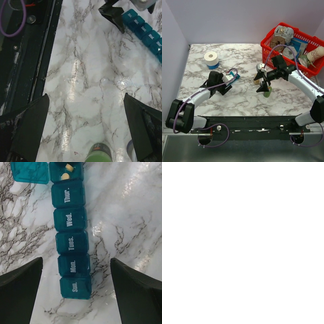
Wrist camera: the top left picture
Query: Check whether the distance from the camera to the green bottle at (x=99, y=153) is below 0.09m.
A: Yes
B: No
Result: B: No
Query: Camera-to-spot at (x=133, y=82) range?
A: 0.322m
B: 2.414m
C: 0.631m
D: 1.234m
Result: A: 0.322m
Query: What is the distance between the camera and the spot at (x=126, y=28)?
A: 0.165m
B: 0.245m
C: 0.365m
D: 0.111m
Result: C: 0.365m
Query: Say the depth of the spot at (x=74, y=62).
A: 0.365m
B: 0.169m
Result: A: 0.365m
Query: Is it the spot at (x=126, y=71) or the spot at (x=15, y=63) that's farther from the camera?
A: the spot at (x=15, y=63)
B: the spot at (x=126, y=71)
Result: A: the spot at (x=15, y=63)
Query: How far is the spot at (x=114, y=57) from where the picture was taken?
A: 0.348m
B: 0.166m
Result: A: 0.348m
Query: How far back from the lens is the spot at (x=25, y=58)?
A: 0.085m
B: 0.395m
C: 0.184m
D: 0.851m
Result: B: 0.395m
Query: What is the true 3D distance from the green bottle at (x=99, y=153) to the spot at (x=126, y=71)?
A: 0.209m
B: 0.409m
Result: A: 0.209m
